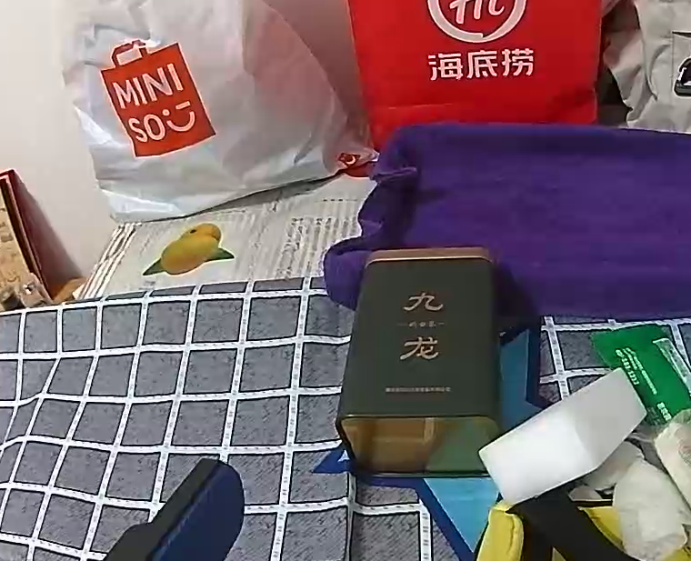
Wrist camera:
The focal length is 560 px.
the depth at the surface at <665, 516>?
Measured from the camera, the surface at <665, 516> is 19.2 centimeters away.
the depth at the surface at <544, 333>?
Measured from the camera, the surface at <544, 333> is 34.1 centimeters away.
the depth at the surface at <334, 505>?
Measured from the camera, the surface at <334, 505> is 28.1 centimeters away.
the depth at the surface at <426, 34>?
Measured from the camera, the surface at <426, 34> is 46.4 centimeters away.
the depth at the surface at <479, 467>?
Measured from the camera, the surface at <479, 467> is 27.8 centimeters away.
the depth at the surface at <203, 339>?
Measured from the camera, the surface at <203, 339> is 39.0 centimeters away.
